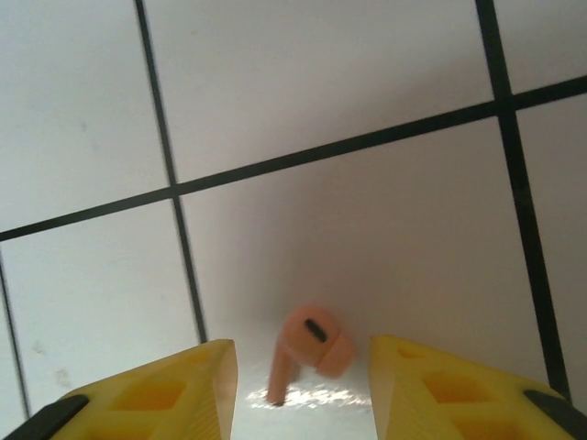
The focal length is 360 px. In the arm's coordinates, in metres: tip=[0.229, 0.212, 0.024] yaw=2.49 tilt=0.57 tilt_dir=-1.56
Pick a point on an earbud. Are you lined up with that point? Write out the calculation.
Earbud: pixel (313, 339)
Spot straight below the gripper: (315, 343)
Offset right in the image: about -0.001 m
Offset up in the image: about 0.000 m
Image right, in the arm's axes = (cos(yaw), sin(yaw)) = (cos(2.49), sin(2.49)) = (-0.795, 0.606)
Image up, in the arm's axes = (-sin(yaw), cos(yaw)) = (-0.606, -0.795)
Move = offset right * image right + offset up * image up = -0.001 * (-0.795, 0.606) + 0.000 * (-0.606, -0.795) = (0.001, -0.001) m
New position = tip + move = (0.229, 0.212) + (0.001, -0.001) = (0.230, 0.211) m
Length of the move = sqrt(0.001^2 + (-0.001)^2) = 0.001 m
Lined up (within 0.02 m)? 0.001 < 0.02, so yes
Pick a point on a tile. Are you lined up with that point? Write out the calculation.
Tile: pixel (268, 78)
Spot straight below the gripper: (315, 343)
Offset right in the image: about -0.014 m
Offset up in the image: about 0.077 m
Image right, in the arm's axes = (cos(yaw), sin(yaw)) = (cos(2.49), sin(2.49)) = (-0.795, 0.606)
Image up, in the arm's axes = (-sin(yaw), cos(yaw)) = (-0.606, -0.795)
Move = offset right * image right + offset up * image up = -0.014 * (-0.795, 0.606) + 0.077 * (-0.606, -0.795) = (-0.036, -0.070) m
New position = tip + move = (0.229, 0.212) + (-0.036, -0.070) = (0.193, 0.142) m
Length of the move = sqrt((-0.036)^2 + (-0.070)^2) = 0.079 m
Lined up (within 0.02 m)? 0.079 >= 0.02, so no
